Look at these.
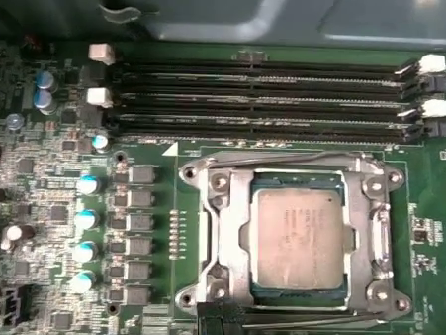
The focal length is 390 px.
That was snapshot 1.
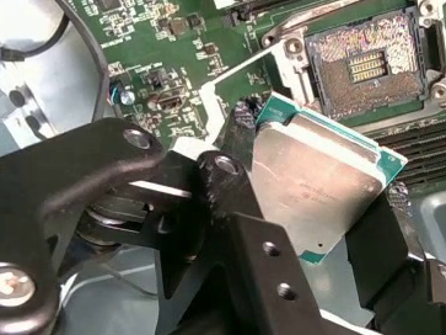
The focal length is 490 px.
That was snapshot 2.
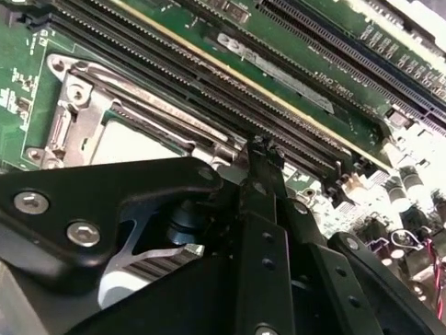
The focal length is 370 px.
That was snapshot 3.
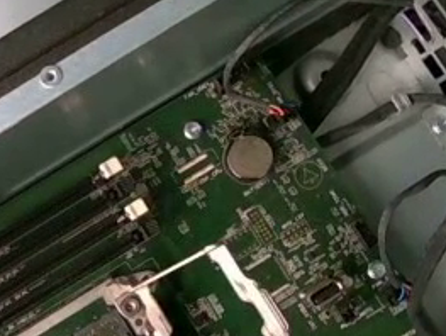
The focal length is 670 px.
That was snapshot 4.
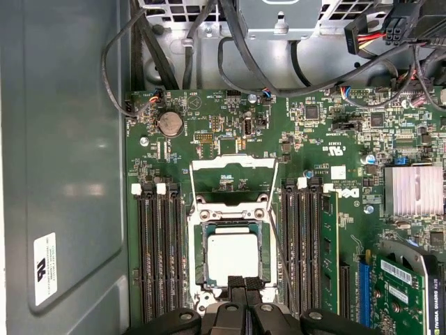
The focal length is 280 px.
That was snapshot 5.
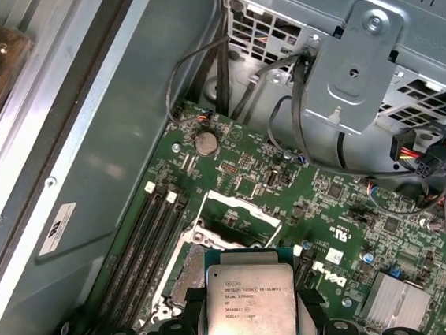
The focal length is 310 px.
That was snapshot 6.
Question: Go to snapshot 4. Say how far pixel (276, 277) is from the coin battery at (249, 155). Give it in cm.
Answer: 5.5 centimetres.

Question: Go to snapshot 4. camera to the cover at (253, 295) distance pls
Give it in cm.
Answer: 29.8 centimetres.

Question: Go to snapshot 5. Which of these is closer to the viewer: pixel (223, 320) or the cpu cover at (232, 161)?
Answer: Pixel (223, 320).

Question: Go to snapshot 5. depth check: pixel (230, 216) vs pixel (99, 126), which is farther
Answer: Pixel (230, 216).

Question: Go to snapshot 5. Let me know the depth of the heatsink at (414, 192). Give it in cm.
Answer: 23.0 centimetres.

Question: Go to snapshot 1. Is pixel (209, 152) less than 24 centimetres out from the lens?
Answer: Yes.

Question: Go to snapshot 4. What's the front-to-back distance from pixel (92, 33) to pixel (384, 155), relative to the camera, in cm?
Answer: 17.4 centimetres.

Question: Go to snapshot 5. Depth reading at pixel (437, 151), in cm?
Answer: 24.1 centimetres.

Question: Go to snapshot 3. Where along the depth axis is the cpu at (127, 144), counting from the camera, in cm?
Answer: 16.6 centimetres.

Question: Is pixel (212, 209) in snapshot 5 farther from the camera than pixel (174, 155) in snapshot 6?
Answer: No.

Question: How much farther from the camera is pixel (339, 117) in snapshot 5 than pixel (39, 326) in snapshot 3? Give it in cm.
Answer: 17.7 centimetres.

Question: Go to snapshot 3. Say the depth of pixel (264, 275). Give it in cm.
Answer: 7.7 centimetres.

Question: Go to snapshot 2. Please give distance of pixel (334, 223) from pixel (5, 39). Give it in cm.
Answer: 22.6 centimetres.

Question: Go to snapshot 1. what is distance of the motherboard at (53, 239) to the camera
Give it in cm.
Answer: 16.9 centimetres.

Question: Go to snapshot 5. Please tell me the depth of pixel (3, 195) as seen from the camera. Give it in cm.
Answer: 10.4 centimetres.

